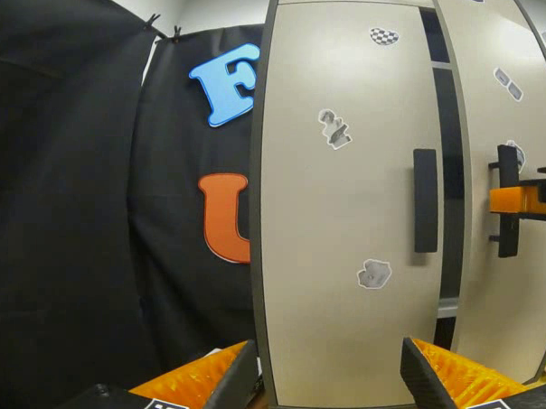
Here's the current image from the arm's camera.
I need to know if the surface at x=214, y=49 is closer than 30 inches to the camera. Return a boolean.
=> false
What depth would a depth sensor at the camera report for the surface at x=405, y=209 (inches)? Roughly is fine.
=> about 14 inches
I need the actual distance from the surface at x=275, y=182 to the surface at x=216, y=125, not the on-screen one. [inches] Roughly is fine.
=> about 23 inches
Say how far the surface at x=214, y=49 is from the surface at x=403, y=84. [inches] Roughly is fine.
=> about 32 inches
I'd like to know the distance between the surface at x=302, y=315 and the surface at x=394, y=50. [inches] Roughly is fine.
=> about 18 inches
